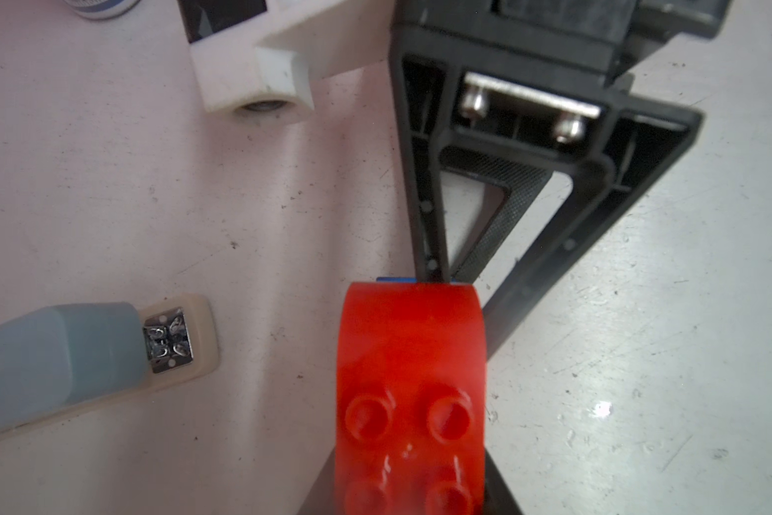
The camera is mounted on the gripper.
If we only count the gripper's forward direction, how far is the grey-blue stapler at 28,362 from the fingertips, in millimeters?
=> 27 mm
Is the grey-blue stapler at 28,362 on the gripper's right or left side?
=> left
